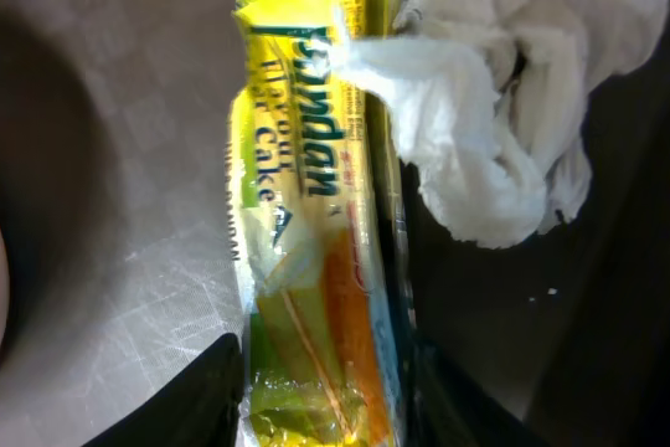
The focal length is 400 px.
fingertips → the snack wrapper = 0.014 m.
